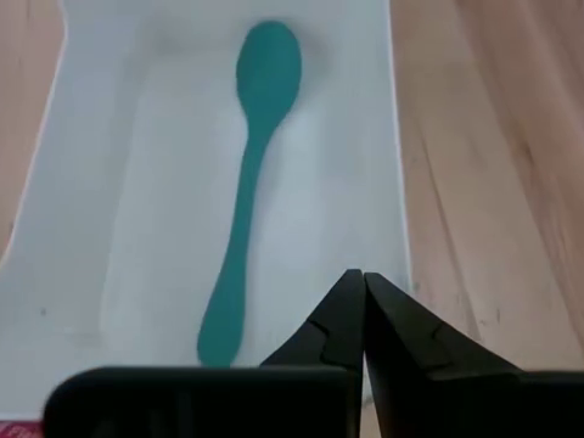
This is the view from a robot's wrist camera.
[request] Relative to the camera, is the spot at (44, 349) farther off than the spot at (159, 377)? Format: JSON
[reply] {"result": true}
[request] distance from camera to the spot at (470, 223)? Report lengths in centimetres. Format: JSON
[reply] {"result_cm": 19.2}
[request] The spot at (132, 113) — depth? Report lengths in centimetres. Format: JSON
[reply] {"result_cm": 22.9}
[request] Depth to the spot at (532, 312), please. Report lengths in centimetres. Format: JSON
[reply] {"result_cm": 17.5}
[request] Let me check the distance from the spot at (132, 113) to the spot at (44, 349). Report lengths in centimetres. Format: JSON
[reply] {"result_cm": 12.7}
